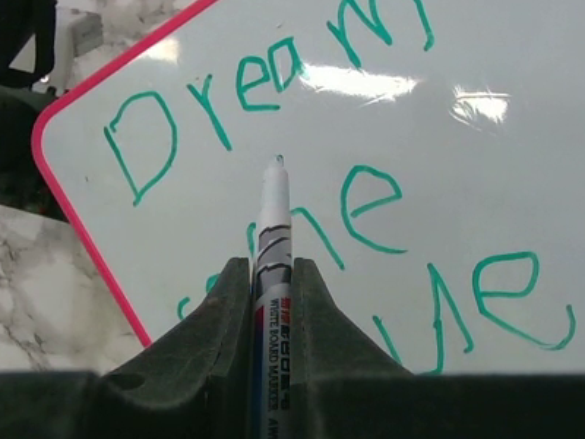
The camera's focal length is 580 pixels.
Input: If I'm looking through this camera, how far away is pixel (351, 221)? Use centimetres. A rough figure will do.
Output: 29 centimetres.
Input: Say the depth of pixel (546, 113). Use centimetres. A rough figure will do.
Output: 27 centimetres, roughly.
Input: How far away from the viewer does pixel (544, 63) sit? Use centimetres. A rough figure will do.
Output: Approximately 27 centimetres.
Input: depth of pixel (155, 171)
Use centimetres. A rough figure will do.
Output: About 32 centimetres from the camera.
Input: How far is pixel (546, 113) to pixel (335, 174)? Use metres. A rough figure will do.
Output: They're about 0.11 metres apart.
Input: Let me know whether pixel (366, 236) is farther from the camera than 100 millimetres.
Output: yes
